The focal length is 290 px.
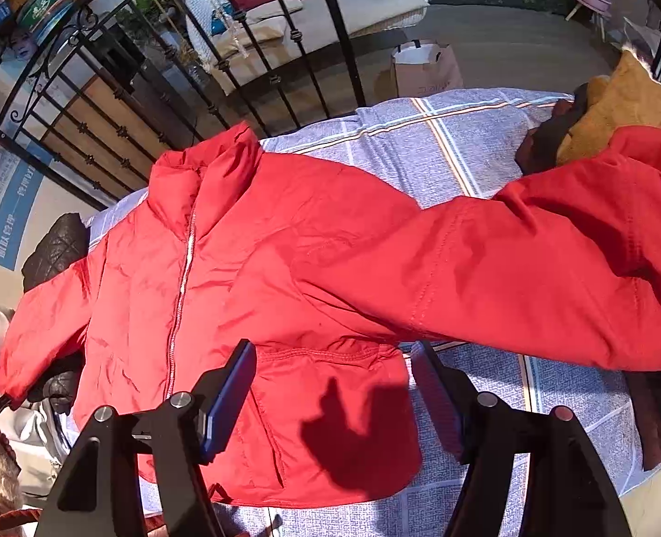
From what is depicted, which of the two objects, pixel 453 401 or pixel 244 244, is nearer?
pixel 453 401

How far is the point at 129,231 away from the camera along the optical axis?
0.42 m

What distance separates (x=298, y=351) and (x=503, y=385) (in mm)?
212

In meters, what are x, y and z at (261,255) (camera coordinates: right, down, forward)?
(-0.067, -0.012, 0.273)

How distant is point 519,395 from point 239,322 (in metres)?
0.29

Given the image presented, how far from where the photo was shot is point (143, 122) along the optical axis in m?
0.74

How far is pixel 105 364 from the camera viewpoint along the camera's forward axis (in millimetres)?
328

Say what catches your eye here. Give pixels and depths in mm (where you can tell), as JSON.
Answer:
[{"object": "dark quilted garment", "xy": [58, 250]}, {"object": "black iron railing", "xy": [275, 79]}, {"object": "mustard cushion", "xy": [613, 105]}, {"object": "blue checked bedspread", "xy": [432, 148], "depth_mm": 356}, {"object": "red puffer jacket", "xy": [250, 301], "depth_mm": 256}]

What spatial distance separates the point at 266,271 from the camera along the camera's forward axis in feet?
0.86

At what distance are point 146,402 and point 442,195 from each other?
47.1 cm

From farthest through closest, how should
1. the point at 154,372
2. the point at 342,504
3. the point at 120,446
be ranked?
the point at 154,372 → the point at 342,504 → the point at 120,446

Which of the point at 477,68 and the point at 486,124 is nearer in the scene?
the point at 486,124

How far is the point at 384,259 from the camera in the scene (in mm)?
202

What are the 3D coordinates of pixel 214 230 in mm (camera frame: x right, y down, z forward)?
(-157, -51, 364)

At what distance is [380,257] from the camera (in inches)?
8.07

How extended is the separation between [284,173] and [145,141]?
0.84 metres

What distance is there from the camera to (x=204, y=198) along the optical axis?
36.5cm

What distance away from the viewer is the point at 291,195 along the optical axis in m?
0.35
